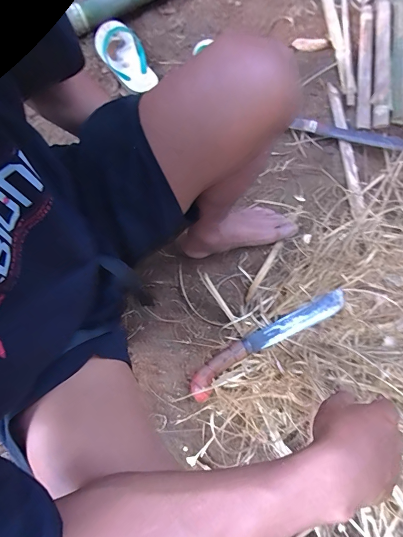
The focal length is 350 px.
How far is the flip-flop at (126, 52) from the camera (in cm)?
93.1
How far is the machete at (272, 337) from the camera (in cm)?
68.6
